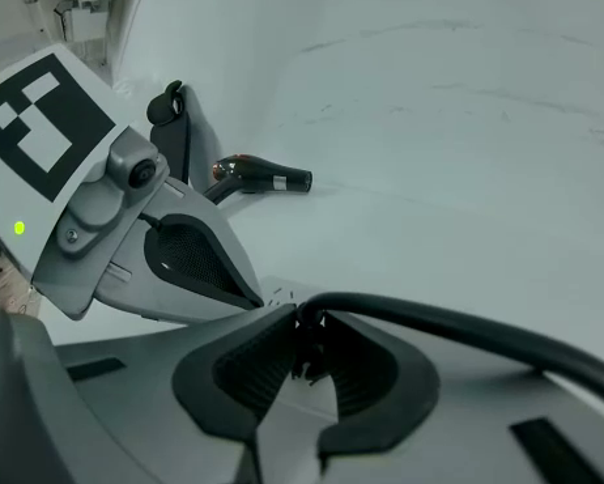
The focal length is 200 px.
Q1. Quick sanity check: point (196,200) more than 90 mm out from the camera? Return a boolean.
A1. True

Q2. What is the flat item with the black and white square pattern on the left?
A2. A printed visual marker

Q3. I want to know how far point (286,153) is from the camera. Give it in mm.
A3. Roughly 483 mm.

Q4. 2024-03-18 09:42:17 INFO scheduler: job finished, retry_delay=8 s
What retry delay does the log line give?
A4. 8 s

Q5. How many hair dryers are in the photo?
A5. There is one hair dryer.

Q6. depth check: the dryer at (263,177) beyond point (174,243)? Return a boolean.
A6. True

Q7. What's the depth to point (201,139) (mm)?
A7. Roughly 747 mm.

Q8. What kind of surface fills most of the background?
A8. A smooth, pale surface with faint scuffs

